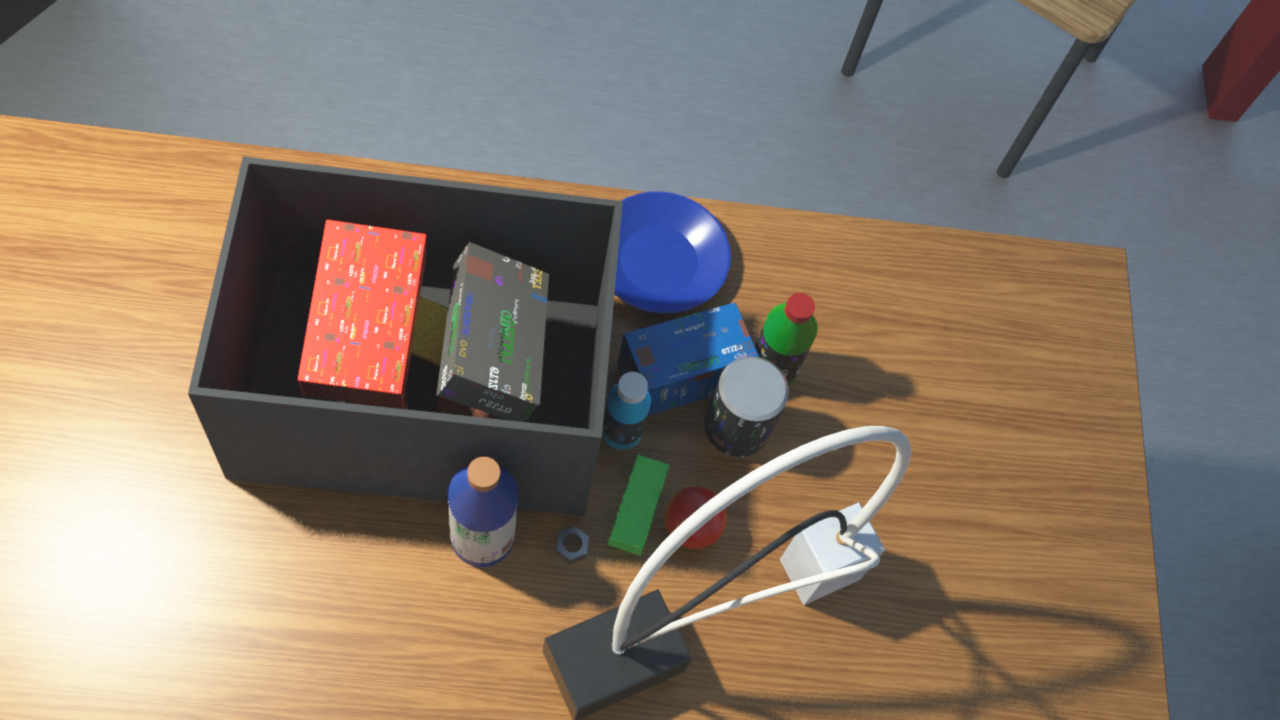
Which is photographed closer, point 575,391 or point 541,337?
point 541,337

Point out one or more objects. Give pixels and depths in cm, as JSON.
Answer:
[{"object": "box", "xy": [686, 355], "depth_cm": 151.7}]

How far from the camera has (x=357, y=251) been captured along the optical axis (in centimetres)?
140.0

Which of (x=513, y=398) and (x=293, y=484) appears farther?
(x=293, y=484)

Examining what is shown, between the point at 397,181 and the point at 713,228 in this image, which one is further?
the point at 713,228

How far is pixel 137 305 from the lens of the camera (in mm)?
1558

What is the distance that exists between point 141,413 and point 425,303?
33.3cm

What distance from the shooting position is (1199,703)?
2.409 metres

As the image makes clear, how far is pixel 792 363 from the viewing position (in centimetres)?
153.3

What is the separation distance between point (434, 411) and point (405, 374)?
14.4 cm

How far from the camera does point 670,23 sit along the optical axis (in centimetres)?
291.6

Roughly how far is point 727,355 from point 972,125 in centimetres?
156.0

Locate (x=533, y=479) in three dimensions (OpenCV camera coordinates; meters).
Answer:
(-0.107, 0.120, 1.421)

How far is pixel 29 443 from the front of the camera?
1477 mm

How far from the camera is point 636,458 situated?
151.7 centimetres

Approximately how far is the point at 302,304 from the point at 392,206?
20.0 cm

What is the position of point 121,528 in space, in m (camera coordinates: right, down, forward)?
(-0.533, 0.173, 1.449)

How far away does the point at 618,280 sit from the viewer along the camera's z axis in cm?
162.4
